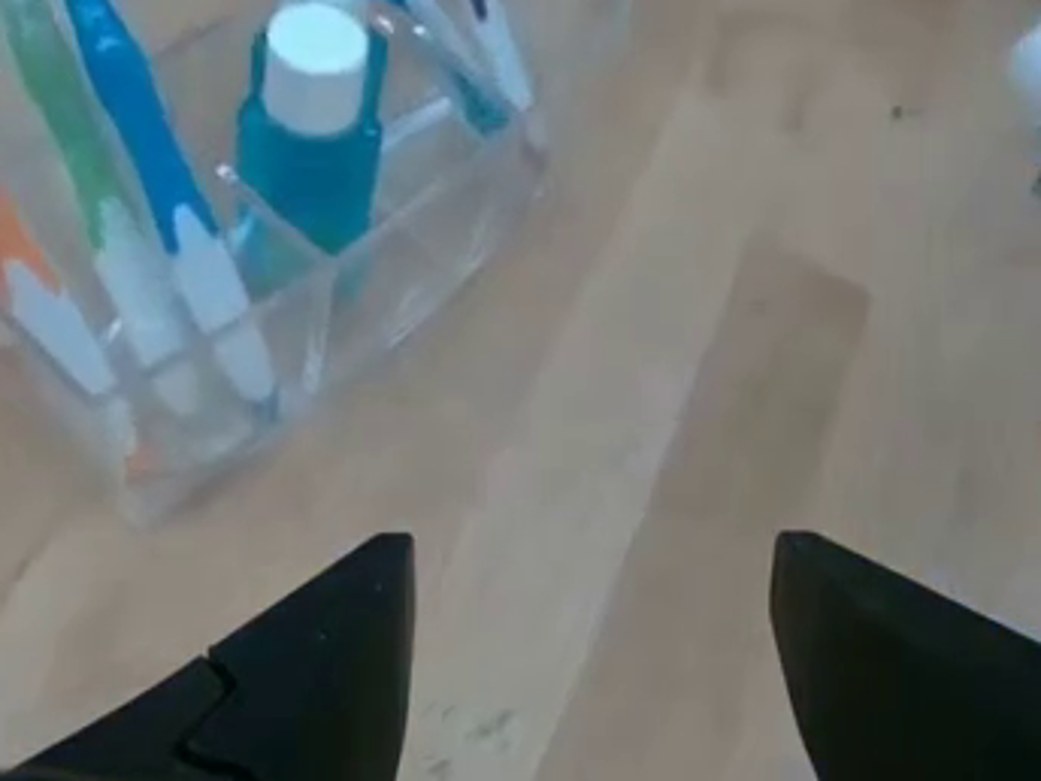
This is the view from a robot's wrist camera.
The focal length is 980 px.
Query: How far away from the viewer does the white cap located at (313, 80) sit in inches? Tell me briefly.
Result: 8.6 inches or so.
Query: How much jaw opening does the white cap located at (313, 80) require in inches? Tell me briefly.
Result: Somewhere near 0.8 inches.
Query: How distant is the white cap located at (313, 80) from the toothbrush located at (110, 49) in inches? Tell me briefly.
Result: Estimated: 1.7 inches.
